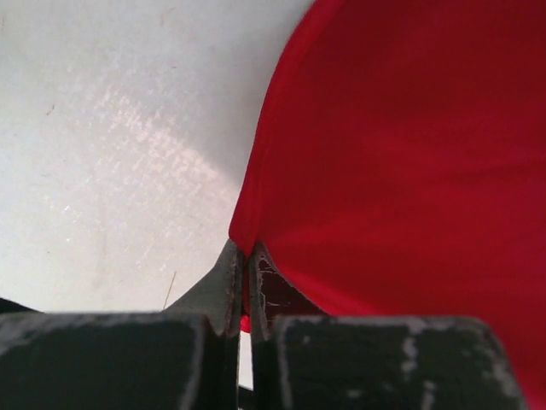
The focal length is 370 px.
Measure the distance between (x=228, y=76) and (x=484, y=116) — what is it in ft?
0.331

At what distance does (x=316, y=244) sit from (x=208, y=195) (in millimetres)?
56

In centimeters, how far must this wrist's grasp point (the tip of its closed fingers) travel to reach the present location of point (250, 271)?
4.0

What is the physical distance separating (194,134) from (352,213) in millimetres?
78

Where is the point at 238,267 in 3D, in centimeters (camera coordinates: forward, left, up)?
(11.1, 1.1, -1.9)

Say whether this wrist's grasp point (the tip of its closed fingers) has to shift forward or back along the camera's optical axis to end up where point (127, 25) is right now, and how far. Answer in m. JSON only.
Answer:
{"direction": "back", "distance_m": 0.027}

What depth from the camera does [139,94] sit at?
5.35 inches

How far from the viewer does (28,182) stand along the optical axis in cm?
15.2

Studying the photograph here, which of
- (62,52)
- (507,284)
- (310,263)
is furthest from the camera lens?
(507,284)

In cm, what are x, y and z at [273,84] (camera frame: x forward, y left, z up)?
(13.8, 0.0, 4.5)

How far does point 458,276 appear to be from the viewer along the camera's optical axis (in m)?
0.195

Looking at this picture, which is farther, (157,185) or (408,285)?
(408,285)

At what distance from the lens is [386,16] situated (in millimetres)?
127

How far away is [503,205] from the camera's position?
0.563 feet

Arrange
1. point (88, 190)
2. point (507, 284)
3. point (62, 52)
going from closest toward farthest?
point (62, 52) → point (88, 190) → point (507, 284)

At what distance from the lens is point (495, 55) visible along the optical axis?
135 mm

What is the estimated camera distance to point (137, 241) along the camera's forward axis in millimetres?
177

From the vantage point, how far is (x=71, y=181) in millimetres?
154

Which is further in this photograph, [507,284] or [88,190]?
[507,284]

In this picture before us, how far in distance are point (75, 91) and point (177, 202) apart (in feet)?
0.199

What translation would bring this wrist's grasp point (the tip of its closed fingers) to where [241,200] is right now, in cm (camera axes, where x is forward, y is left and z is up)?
(0.6, 0.3, 2.0)

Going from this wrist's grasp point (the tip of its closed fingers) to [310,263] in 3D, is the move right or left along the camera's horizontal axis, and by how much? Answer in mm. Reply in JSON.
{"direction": "right", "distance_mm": 28}

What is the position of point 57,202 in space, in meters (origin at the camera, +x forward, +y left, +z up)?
(0.159, 0.097, 0.001)

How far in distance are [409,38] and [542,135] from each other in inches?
2.81

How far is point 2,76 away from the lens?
4.98 inches

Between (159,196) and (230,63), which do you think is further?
(159,196)

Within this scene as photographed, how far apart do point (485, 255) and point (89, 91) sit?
196 millimetres
